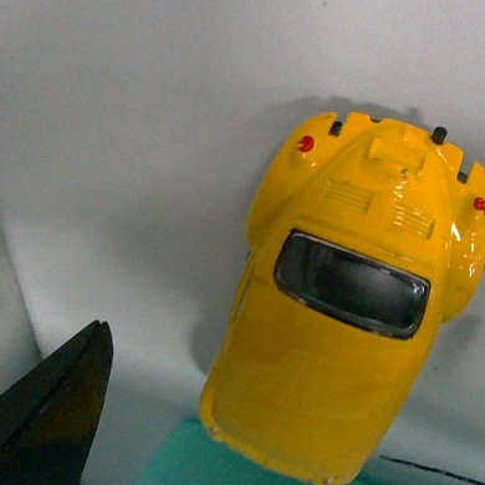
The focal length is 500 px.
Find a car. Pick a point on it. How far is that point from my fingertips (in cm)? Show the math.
Where the fingertips would meet: at (301, 324), depth ≈ 10.2 cm
Car: at (352, 312), depth ≈ 8.4 cm
Ahead = object depth - fingertip depth = 8.4 - 10.2 = -1.8 cm
Right of the fingertips ≈ 0.7 cm
Down from the fingertips ≈ -0.6 cm
Total distance = sqrt(ahead^2 + right^2 + down^2) = sqrt((-1.8)^2 + 0.7^2 + (-0.6)^2) = 2.0 cm
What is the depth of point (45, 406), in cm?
7.3
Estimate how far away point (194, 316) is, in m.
0.15
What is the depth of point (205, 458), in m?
0.15
